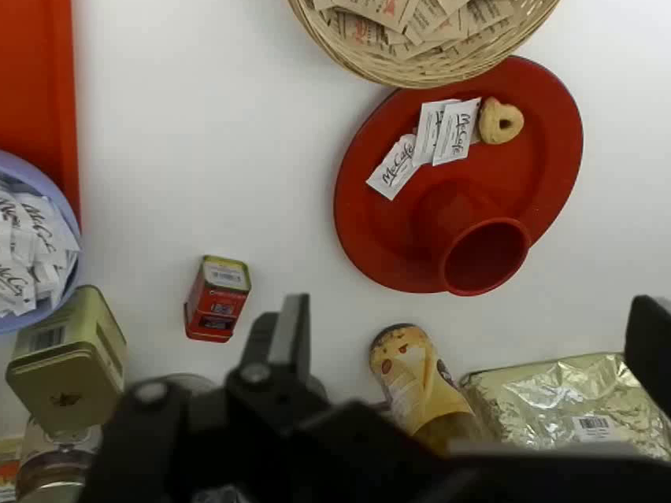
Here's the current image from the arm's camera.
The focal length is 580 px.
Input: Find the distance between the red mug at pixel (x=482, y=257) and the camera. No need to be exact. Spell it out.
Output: fifty-eight centimetres
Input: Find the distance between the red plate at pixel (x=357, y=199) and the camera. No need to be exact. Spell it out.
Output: fifty-five centimetres
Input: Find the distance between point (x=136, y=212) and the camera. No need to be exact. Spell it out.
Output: fifty-two centimetres
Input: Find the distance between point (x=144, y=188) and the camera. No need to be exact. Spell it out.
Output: fifty-one centimetres
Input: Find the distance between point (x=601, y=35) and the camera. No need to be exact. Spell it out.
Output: fifty-three centimetres
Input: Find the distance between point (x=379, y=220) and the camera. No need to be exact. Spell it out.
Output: fifty-eight centimetres
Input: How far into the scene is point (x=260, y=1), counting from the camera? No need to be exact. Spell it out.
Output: forty-five centimetres
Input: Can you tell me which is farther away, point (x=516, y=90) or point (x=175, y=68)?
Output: point (x=516, y=90)
